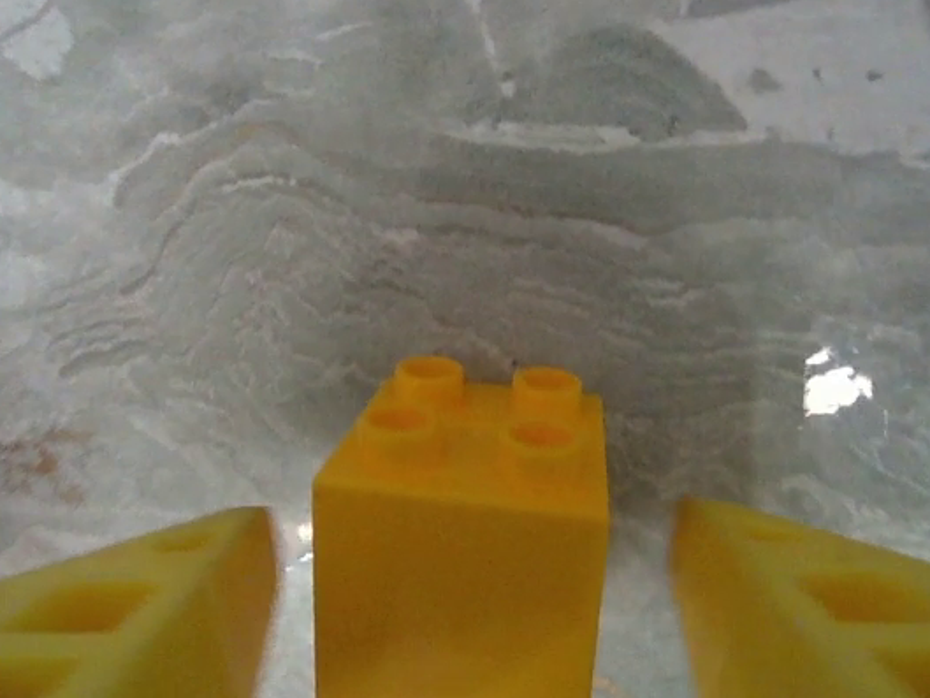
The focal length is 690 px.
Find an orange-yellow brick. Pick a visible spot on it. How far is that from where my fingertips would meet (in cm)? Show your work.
Where the fingertips would meet: pixel (476, 536), depth ~ 9.3 cm
Orange-yellow brick: pixel (463, 508), depth ~ 7.2 cm
Forward = object depth - fingertip depth = 7.2 - 9.3 = -2.1 cm
Right of the fingertips ~ -0.2 cm
Down from the fingertips ~ -1.1 cm
Distance = sqrt(forward**2 + right**2 + down**2) = sqrt((-2.1)**2 + (-0.2)**2 + (-1.1)**2) = 2.4 cm
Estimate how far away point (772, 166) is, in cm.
8.8
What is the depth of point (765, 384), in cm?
9.5
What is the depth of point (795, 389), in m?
0.095
